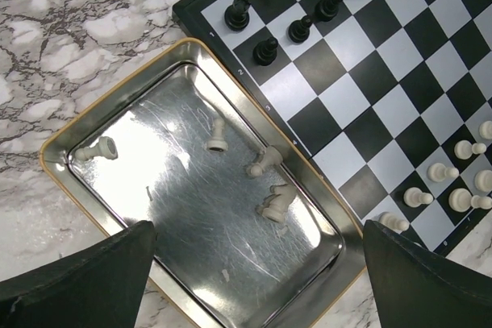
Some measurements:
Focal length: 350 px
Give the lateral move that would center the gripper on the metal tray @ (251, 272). left by 1.0 centimetres
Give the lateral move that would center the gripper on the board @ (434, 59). right by 14.0 centimetres
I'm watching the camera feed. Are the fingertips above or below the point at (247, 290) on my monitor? above
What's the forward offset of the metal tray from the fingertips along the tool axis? 3.7 centimetres
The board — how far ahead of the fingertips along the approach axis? 18.1 centimetres
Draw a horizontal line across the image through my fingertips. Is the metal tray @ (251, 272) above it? no
